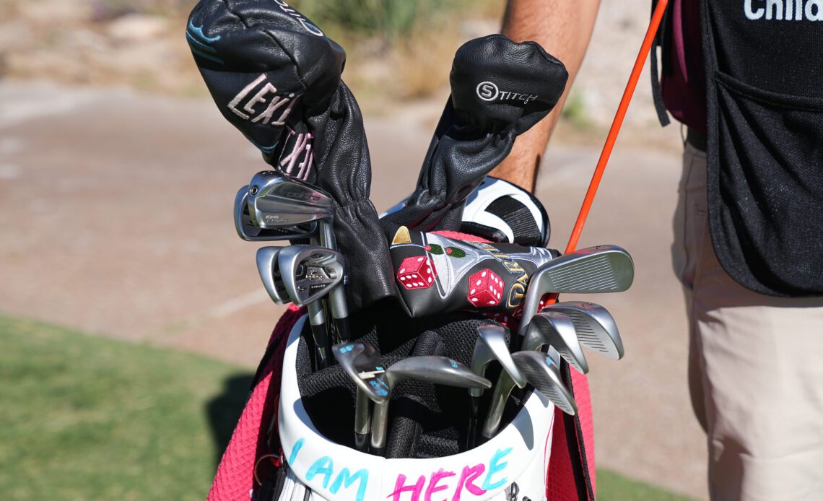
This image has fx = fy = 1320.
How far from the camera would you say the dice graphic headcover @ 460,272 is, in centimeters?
123.5
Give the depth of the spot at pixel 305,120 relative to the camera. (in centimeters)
123.5
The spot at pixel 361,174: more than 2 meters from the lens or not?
no
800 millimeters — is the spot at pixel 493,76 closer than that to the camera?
no
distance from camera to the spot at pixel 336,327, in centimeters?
123.4
